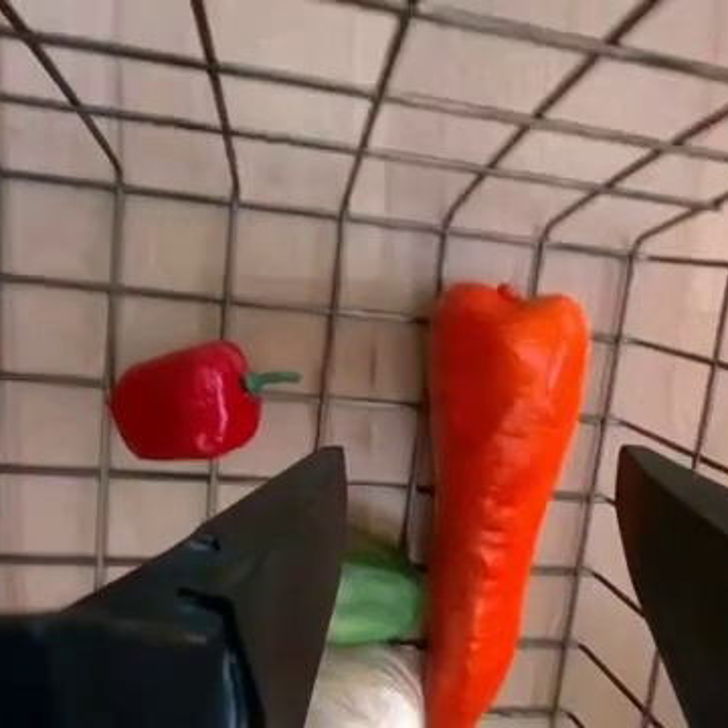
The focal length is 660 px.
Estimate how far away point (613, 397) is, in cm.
21.0
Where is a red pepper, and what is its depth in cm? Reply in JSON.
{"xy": [185, 397], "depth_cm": 16.2}
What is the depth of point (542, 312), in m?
0.165
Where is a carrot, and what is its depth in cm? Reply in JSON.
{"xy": [498, 466], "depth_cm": 17.0}
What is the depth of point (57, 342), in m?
0.178
